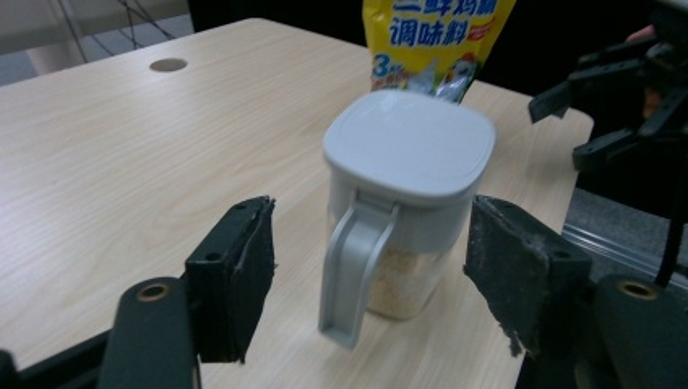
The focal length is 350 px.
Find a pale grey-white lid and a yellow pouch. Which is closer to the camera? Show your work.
Pale grey-white lid: at (409, 141), depth ≈ 17.2 cm
Yellow pouch: at (430, 36), depth ≈ 28.6 cm
Depths: 17.2 < 28.6
Closer: pale grey-white lid
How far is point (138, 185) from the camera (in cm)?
30.0
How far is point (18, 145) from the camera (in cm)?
33.0
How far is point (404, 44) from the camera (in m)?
0.293
